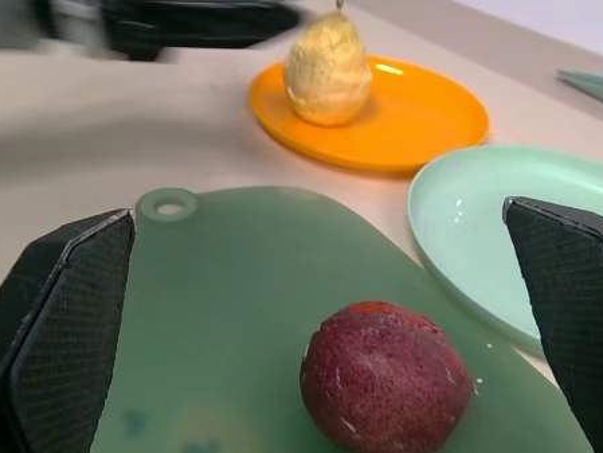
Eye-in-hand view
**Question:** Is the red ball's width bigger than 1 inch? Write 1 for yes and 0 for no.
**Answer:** 1

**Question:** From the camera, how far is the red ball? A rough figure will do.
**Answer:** 7 inches

